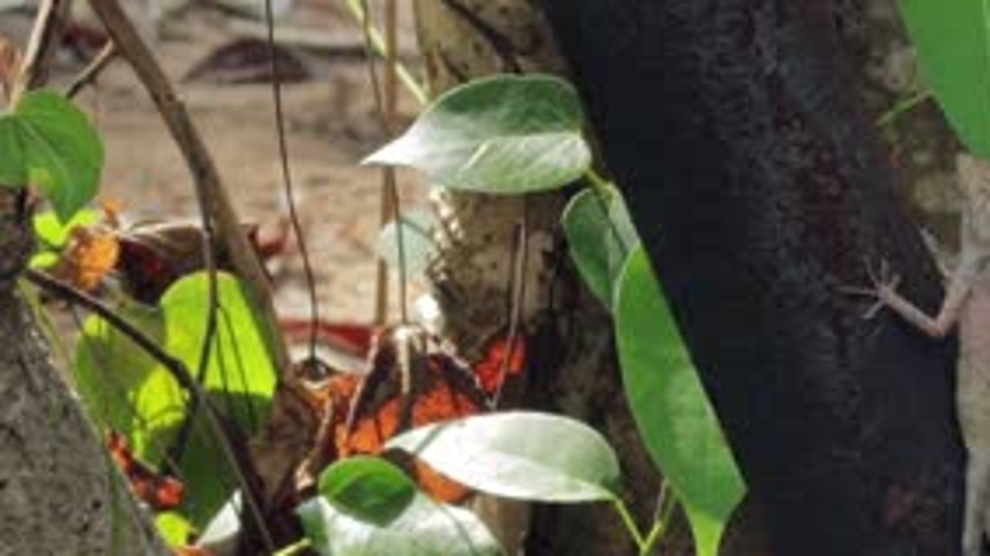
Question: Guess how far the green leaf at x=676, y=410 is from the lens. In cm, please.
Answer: 82.2 centimetres

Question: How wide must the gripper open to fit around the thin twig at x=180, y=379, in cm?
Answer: 0.3 centimetres

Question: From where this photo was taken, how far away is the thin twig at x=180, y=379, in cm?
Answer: 89.1 centimetres

